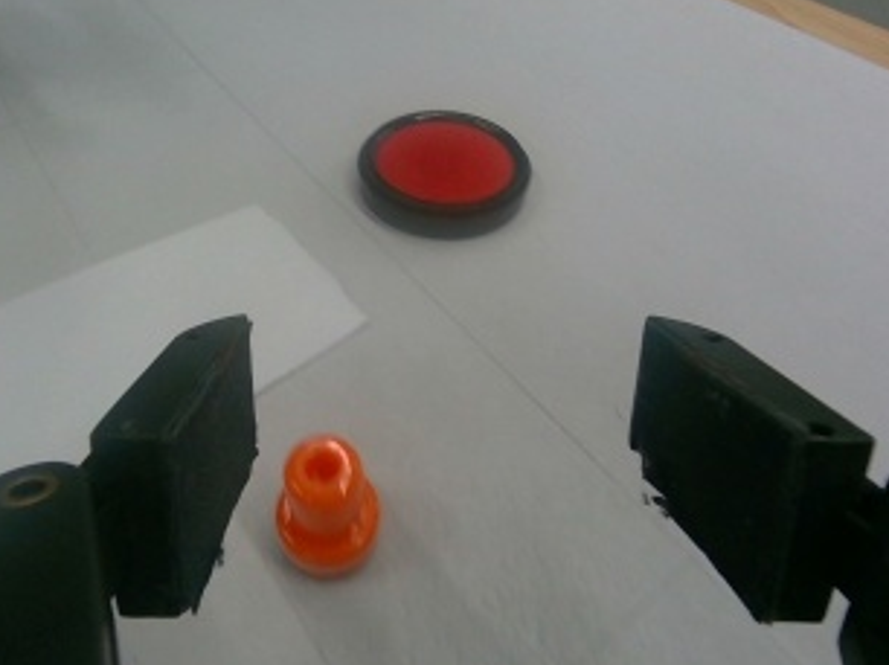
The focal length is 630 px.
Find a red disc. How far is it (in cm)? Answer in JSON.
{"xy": [443, 161], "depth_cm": 25.4}
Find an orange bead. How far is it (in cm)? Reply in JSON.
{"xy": [326, 503], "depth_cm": 13.8}
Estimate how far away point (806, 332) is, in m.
0.216
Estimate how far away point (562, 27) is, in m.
0.354
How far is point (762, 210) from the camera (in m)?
0.257
